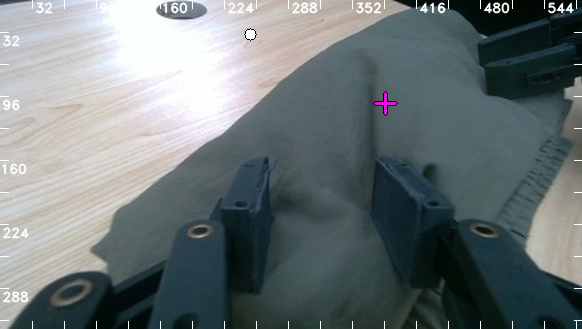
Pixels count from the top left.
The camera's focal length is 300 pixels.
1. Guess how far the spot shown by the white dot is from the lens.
Its depth is about 283 mm.
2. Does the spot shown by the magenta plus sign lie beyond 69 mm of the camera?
yes
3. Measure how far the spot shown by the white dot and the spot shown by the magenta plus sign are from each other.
I'd say 181 mm.
